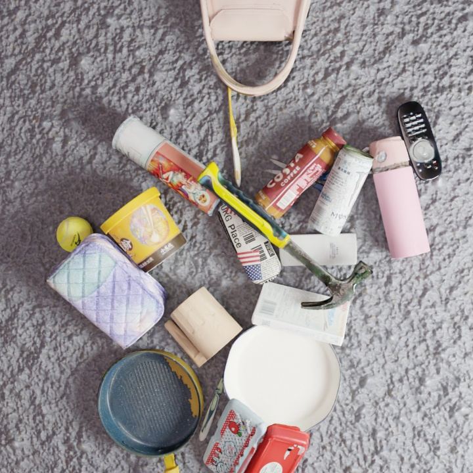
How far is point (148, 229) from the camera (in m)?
1.002
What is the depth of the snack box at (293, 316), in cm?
103.7
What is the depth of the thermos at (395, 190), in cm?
101.3
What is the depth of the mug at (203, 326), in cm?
107.6
